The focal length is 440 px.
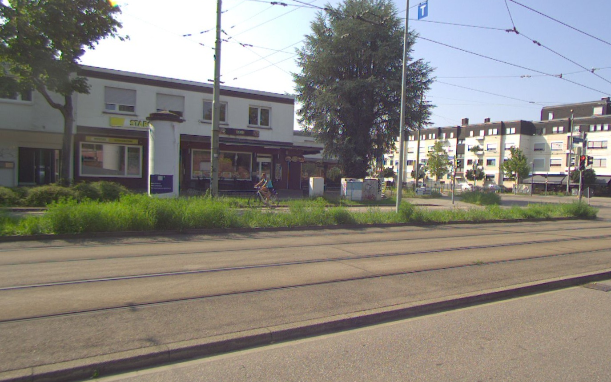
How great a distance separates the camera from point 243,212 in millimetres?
12305

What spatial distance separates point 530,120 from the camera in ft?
259

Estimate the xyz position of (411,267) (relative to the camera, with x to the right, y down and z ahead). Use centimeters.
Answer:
(182, 125, 745)

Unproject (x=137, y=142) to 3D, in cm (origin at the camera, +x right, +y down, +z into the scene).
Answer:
(-1080, -301, 2850)

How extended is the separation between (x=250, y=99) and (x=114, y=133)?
890 cm

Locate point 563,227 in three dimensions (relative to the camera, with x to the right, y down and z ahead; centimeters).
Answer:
(863, 119, 1444)

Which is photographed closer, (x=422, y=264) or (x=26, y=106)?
(x=422, y=264)

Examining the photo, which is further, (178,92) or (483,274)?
(178,92)

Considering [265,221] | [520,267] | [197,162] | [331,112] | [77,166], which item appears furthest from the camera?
[331,112]

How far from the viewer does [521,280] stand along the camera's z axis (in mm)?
6724

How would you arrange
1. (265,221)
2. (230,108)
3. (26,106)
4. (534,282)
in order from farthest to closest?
1. (230,108)
2. (26,106)
3. (265,221)
4. (534,282)

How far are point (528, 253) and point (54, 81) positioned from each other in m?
18.0

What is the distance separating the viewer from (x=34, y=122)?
23740mm

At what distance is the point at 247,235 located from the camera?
34.2ft

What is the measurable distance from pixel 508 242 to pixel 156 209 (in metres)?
8.59

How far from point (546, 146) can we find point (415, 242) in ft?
254

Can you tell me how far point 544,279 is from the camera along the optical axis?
7.01m

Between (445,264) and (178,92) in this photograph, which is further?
(178,92)

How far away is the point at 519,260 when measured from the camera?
327 inches

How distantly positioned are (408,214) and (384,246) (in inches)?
225

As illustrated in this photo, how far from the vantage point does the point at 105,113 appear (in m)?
25.6

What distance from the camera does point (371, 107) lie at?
162ft

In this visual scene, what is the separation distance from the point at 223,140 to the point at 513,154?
54435mm
